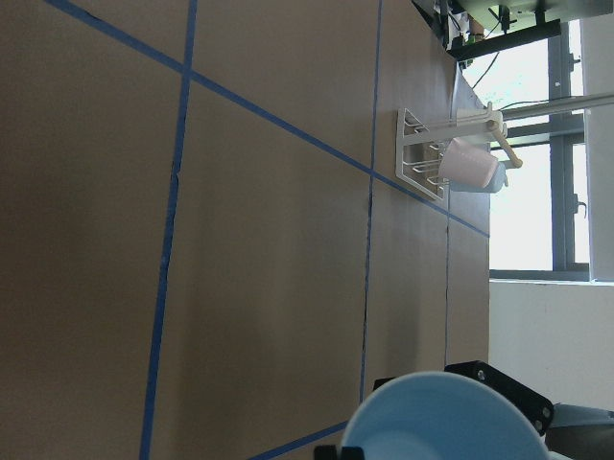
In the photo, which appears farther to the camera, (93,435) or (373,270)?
(373,270)

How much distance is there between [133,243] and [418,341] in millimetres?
671

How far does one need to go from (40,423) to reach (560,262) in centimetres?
272.9

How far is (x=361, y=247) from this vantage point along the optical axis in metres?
0.715

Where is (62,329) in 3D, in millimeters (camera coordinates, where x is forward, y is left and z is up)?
(333, 183, -72)

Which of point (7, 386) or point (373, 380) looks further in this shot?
point (373, 380)

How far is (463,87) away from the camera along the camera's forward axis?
47.55 inches

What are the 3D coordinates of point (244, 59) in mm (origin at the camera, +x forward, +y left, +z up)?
(503, 71, 195)

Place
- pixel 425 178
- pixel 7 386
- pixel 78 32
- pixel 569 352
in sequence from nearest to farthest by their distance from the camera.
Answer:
pixel 7 386
pixel 78 32
pixel 425 178
pixel 569 352

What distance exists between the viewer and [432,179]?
97.7 centimetres

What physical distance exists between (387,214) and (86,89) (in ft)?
1.809

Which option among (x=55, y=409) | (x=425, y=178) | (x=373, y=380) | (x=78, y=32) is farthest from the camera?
(x=425, y=178)

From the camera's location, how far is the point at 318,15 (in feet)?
2.064

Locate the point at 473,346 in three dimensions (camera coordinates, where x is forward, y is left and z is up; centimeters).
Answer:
(121.6, -45.2, -31.1)

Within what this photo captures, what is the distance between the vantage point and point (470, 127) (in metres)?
0.756

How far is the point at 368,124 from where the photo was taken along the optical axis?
0.747 metres

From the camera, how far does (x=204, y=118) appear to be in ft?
1.484

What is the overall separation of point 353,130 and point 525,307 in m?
2.075

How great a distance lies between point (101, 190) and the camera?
0.361m

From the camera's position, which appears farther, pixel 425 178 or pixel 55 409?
pixel 425 178

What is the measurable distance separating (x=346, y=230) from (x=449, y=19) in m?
0.974

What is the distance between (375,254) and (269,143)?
1.014ft

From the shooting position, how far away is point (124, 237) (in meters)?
0.376
